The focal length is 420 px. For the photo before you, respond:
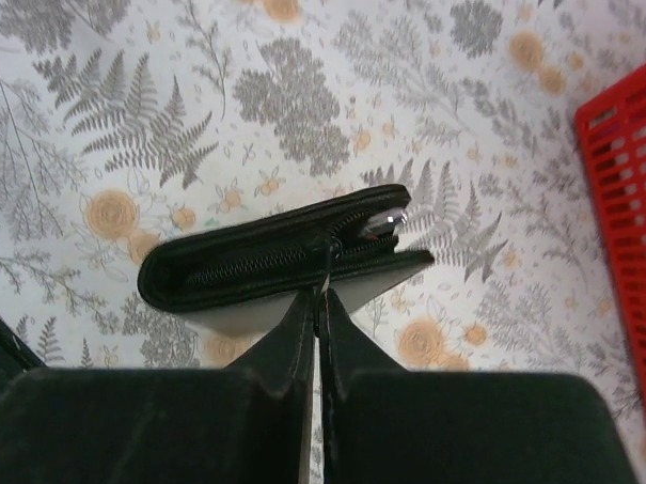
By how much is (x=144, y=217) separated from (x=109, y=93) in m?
0.108

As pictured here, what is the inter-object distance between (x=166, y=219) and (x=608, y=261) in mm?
433

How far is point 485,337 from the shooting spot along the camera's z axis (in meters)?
0.396

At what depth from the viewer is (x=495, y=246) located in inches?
15.92

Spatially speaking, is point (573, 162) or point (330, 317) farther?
point (573, 162)

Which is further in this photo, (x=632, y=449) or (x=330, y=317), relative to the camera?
(x=632, y=449)

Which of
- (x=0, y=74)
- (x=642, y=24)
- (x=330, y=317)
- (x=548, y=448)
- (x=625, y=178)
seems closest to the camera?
(x=548, y=448)

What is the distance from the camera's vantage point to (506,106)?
0.417 meters

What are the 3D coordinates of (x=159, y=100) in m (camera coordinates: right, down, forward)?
(-0.139, -0.120, 0.354)

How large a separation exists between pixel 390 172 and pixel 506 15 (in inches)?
8.34

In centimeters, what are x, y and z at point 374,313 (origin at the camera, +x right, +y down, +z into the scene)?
(4.6, 6.4, 37.7)

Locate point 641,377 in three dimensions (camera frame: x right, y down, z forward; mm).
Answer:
(313, 133, 408)

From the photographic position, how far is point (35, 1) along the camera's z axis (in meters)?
0.340

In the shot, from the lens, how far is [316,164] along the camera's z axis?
37.6cm

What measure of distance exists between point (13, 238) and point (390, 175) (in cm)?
31.8

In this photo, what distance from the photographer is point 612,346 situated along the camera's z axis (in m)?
0.422

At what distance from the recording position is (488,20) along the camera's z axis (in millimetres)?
420

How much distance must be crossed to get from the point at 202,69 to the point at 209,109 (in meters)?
0.036

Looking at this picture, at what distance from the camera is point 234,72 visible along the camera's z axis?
1.206 ft

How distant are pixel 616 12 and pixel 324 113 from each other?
351mm

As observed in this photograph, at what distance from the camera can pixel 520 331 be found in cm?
40.3

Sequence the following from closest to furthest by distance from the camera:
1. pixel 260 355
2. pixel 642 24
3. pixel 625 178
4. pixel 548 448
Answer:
1. pixel 548 448
2. pixel 260 355
3. pixel 625 178
4. pixel 642 24

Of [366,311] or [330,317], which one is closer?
[330,317]
